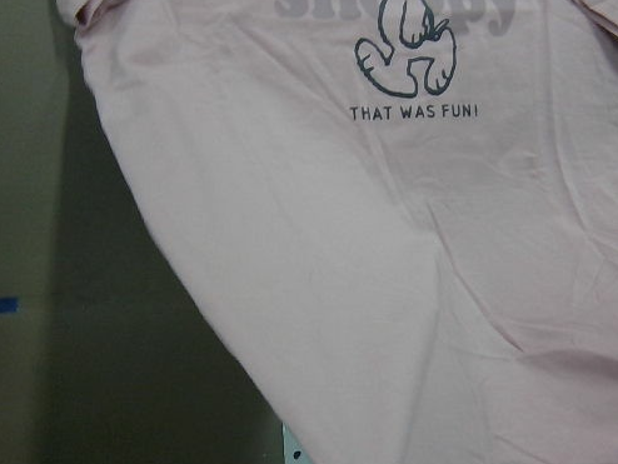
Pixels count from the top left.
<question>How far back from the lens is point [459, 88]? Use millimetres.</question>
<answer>468</answer>
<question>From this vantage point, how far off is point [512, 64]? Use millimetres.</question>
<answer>482</answer>
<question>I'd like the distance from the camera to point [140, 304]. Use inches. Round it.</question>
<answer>16</answer>
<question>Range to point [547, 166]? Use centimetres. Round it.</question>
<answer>48</answer>
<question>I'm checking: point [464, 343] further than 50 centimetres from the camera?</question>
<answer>No</answer>
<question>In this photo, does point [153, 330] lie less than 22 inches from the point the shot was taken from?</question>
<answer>Yes</answer>
